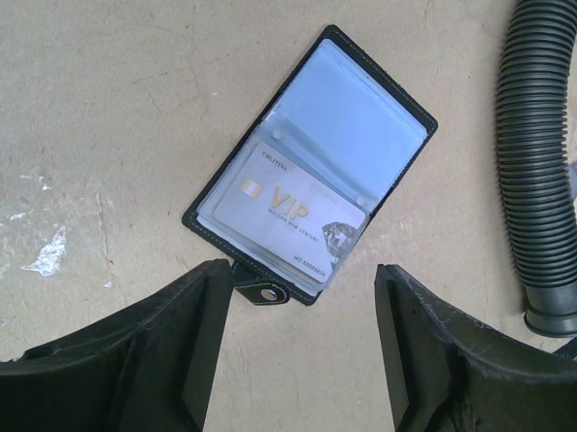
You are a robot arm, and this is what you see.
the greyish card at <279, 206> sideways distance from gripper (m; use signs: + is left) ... 0.020
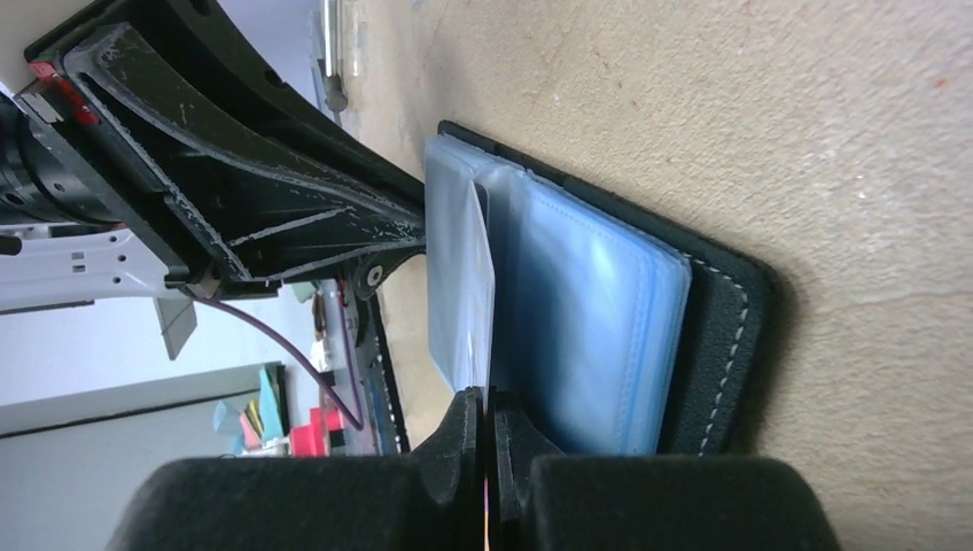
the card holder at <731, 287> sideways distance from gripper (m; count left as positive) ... -0.037
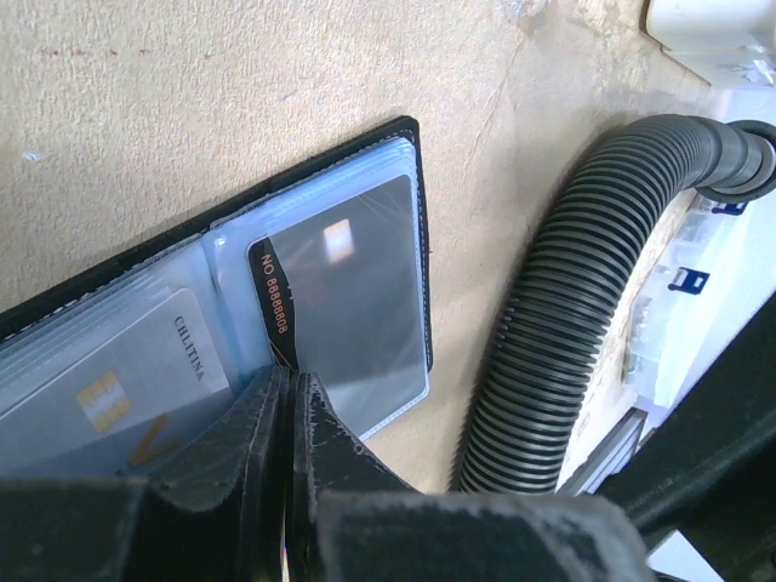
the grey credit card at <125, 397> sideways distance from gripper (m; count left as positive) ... 0.032
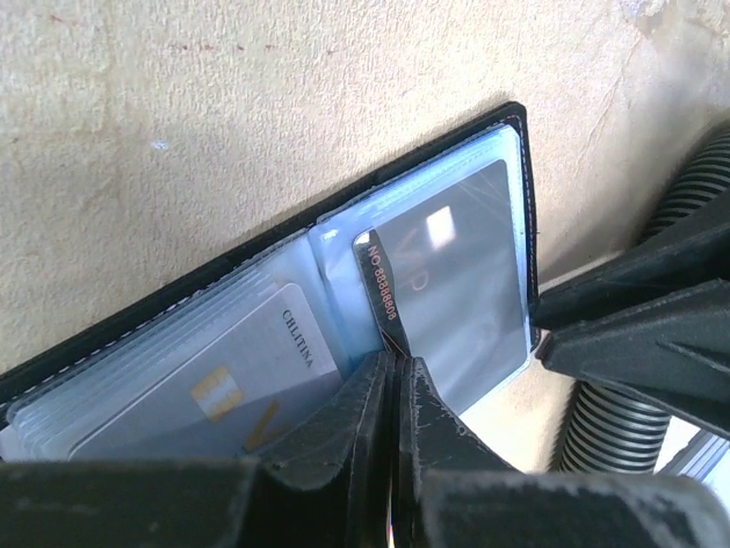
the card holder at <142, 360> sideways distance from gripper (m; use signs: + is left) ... 0.047
